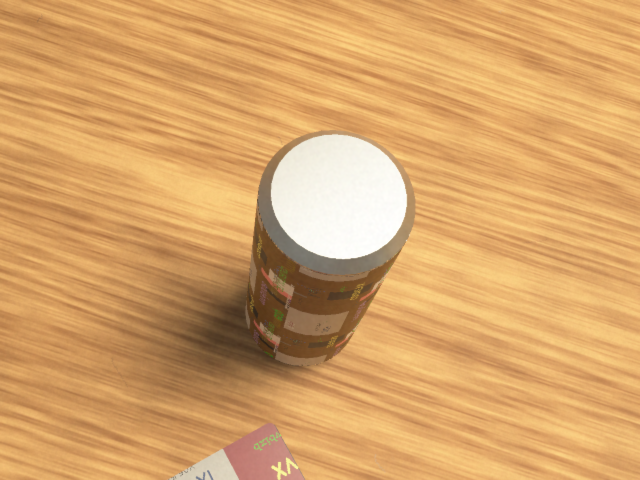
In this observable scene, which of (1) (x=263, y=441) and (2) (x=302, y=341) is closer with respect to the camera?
(2) (x=302, y=341)

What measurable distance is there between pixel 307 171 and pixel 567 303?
0.197m

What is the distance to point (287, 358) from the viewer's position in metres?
0.367

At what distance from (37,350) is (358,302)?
0.161m

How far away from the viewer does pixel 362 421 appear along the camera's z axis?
375mm

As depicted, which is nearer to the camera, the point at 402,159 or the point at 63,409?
the point at 63,409

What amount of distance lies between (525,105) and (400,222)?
216mm

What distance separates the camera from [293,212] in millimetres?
263

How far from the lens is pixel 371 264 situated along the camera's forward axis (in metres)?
0.263

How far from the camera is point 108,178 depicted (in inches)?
15.97

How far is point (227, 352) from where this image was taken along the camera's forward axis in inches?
14.95

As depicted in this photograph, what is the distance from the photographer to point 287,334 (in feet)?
1.096

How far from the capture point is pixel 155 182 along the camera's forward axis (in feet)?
1.338

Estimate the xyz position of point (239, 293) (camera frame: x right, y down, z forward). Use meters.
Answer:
(-0.039, 0.026, 0.391)

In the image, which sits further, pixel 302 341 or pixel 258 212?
pixel 302 341

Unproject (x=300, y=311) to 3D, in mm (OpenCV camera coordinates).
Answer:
(-7, 26, 302)
